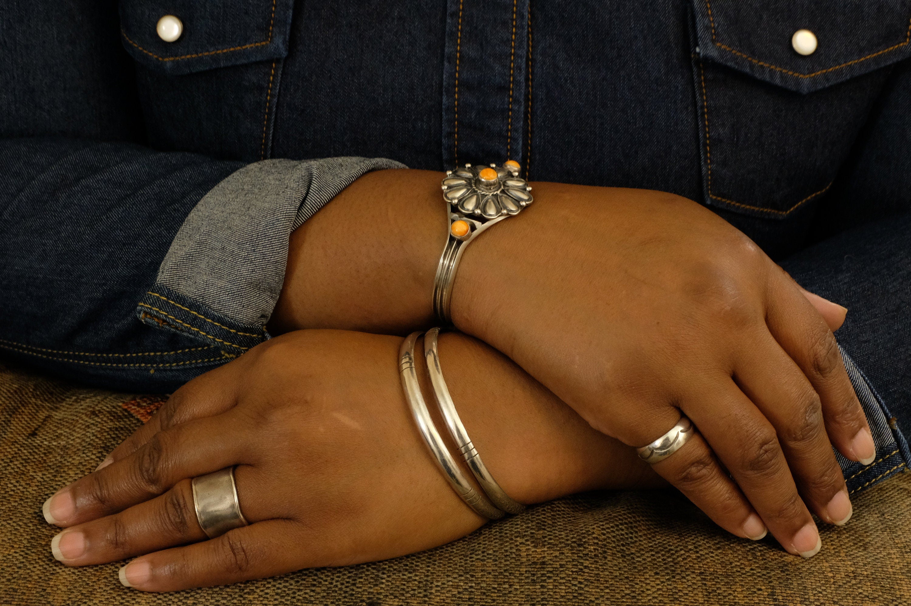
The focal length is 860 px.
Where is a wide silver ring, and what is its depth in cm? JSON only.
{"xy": [217, 503], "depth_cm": 28.5}
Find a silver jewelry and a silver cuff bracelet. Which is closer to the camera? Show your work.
Silver jewelry: pixel (434, 434), depth ~ 28.7 cm
Silver cuff bracelet: pixel (474, 217), depth ~ 31.8 cm
Depths: 28.7 < 31.8
Closer to the camera: silver jewelry
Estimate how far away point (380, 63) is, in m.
0.390
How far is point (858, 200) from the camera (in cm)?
44.1
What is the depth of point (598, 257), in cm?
30.0
